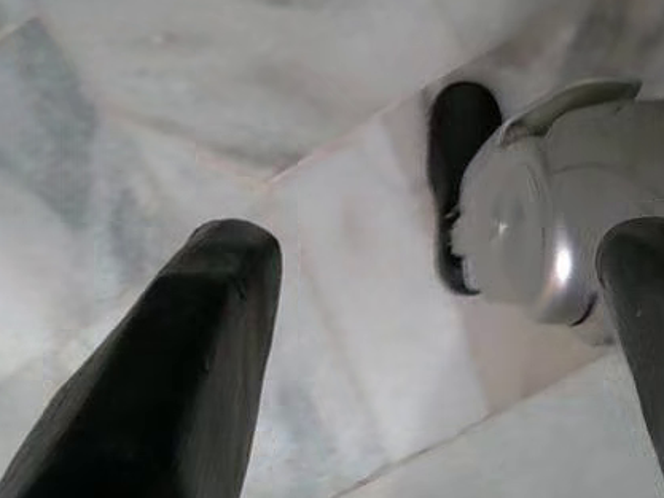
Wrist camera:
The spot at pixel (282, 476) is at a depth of 69.0cm.
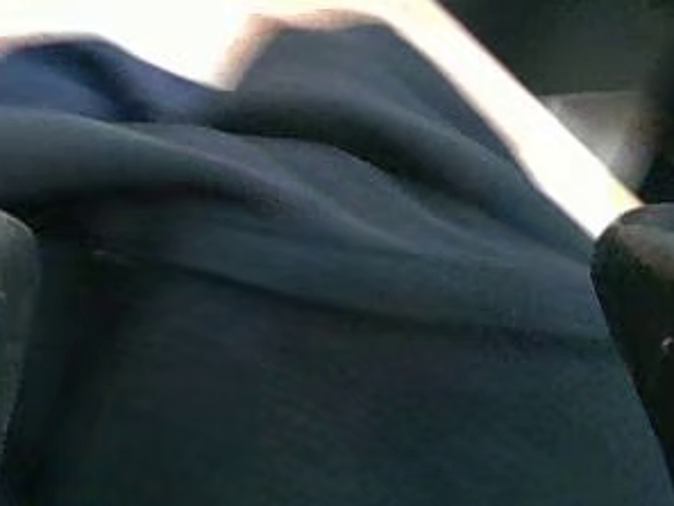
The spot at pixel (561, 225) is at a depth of 19.6cm.
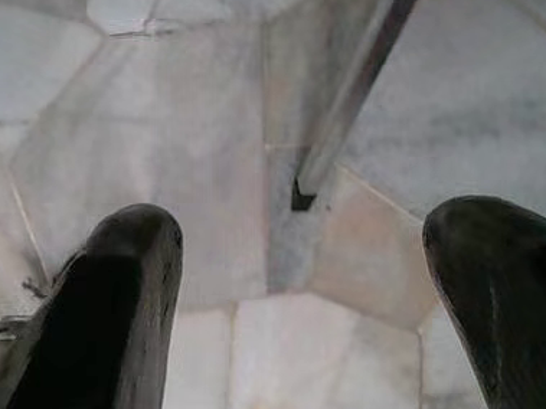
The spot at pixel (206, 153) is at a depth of 65.5cm.
